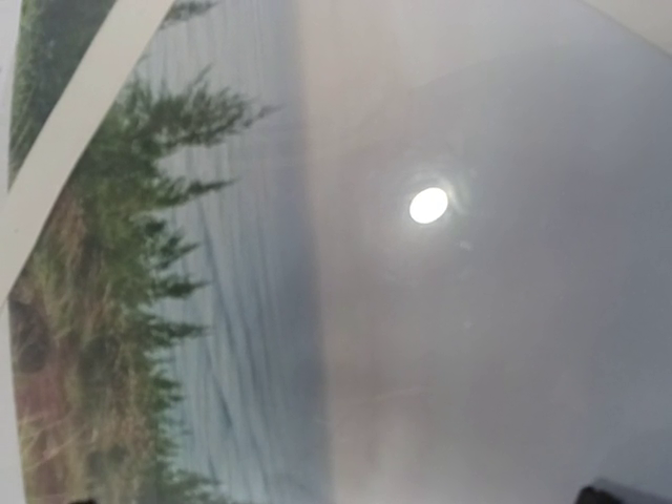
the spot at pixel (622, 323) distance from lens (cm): 9.5
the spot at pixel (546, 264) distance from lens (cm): 10.2
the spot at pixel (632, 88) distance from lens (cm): 9.5
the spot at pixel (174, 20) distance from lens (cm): 14.8
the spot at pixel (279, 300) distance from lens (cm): 12.8
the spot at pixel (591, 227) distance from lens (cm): 9.8
